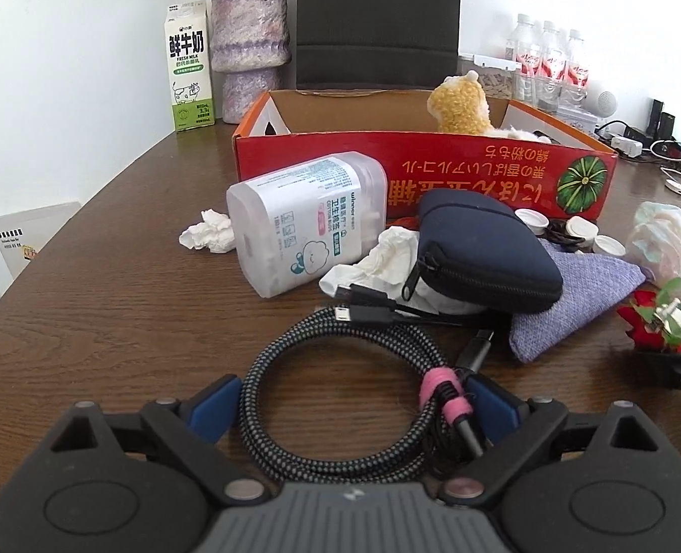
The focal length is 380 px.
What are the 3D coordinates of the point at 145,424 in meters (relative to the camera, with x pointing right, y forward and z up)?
(-0.050, 0.080, -0.037)

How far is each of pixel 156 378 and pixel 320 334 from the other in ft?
0.284

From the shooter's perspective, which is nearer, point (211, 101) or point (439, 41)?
point (439, 41)

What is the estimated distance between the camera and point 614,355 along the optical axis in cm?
16.7

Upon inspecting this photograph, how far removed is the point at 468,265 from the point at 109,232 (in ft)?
0.986

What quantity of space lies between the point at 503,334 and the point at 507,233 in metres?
0.053

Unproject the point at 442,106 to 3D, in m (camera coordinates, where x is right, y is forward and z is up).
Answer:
(0.097, 0.327, 0.165)

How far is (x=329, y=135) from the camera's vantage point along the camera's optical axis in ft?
0.795

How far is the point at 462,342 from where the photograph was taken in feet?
0.593

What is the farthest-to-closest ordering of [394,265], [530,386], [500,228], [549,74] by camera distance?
[549,74] > [394,265] > [500,228] > [530,386]

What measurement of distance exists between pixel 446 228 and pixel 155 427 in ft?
0.484

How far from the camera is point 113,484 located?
0.169ft

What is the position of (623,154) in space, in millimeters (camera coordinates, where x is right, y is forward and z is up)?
(525, 527, 235)

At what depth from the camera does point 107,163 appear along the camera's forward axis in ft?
2.327

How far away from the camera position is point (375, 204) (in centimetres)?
21.4

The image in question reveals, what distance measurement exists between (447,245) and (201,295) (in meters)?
0.147

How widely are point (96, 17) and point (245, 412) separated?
2.770ft

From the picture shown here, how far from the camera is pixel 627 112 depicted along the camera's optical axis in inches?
24.58

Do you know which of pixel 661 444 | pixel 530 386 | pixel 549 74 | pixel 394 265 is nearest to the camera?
pixel 661 444

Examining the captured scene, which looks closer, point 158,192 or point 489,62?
point 158,192

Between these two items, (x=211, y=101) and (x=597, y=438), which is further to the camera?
(x=211, y=101)

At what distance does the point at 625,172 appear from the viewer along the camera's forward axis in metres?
0.453

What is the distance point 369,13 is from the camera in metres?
0.475
